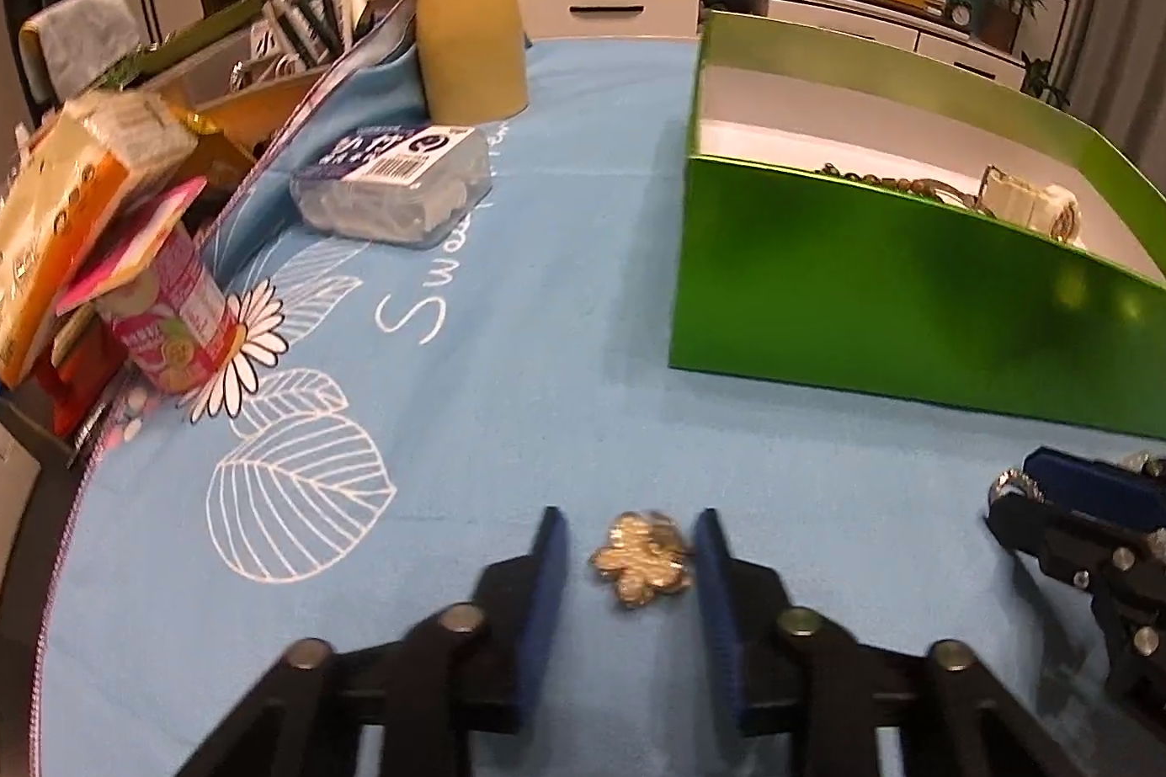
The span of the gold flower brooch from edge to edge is 2 cm.
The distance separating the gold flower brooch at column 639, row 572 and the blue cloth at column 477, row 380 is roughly 8 cm.
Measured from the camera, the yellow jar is 25 cm away.
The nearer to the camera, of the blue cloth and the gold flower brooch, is the gold flower brooch.
